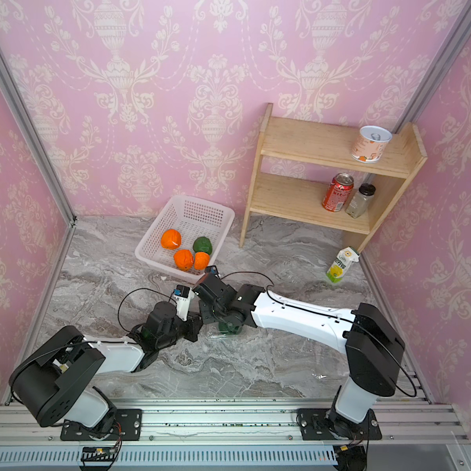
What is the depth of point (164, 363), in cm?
85.6
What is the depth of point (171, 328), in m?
0.72
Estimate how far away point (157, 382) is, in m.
0.83
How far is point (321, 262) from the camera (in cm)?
108.6
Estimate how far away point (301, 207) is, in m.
0.97
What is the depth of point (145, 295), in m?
0.99
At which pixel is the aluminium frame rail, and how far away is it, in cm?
(180, 434), 74.1 cm
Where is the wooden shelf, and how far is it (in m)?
(338, 201), 0.904 m
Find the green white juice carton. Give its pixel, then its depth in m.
(345, 258), 0.935 m
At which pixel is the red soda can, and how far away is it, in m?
(335, 197), 0.898 m
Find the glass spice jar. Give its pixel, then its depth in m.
(357, 207), 0.898 m
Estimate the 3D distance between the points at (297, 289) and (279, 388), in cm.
34.2
